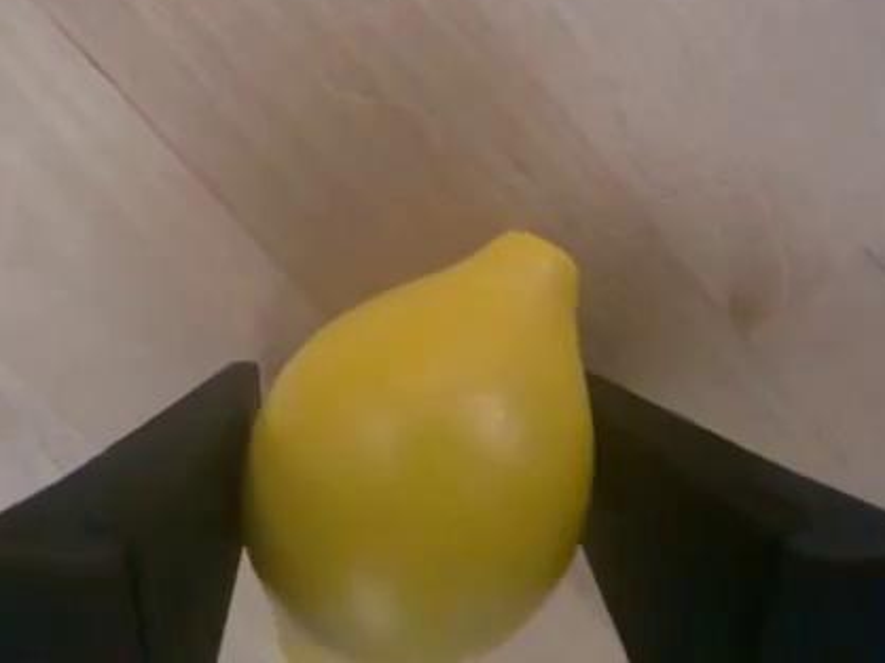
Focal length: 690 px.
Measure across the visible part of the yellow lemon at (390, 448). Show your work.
True size ≈ 4.3 cm
Edges: (250, 448), (591, 448)
Apparent size = 591 - 250 = 341 px
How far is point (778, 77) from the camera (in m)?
0.092
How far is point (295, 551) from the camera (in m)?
0.081
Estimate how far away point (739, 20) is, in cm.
9.0
